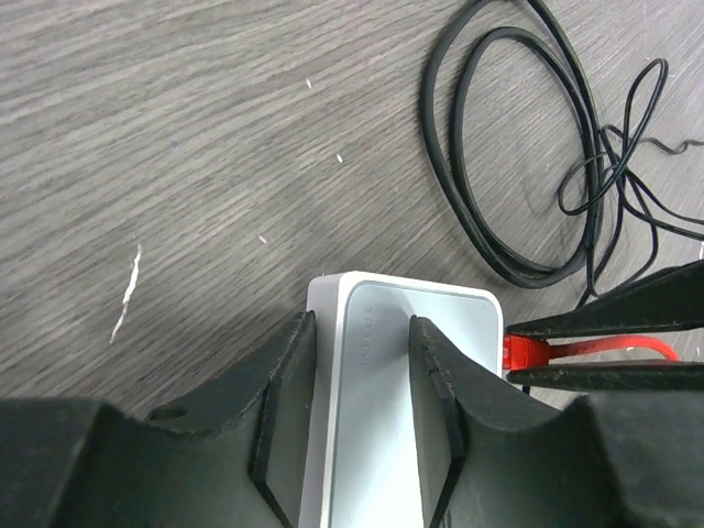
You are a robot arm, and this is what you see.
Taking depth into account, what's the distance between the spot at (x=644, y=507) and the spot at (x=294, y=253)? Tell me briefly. It comes to 134 millimeters.
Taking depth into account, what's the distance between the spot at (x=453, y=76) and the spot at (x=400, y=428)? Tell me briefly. It comes to 154 millimeters.
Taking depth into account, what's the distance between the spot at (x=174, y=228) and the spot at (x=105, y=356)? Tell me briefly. It comes to 38 millimeters.
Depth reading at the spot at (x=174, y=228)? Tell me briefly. Roughly 134 millimeters from the viewpoint.
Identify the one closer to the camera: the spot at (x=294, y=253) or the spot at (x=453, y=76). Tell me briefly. Pretty sure it's the spot at (x=294, y=253).
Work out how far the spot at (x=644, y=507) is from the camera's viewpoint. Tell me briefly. 29 millimeters.
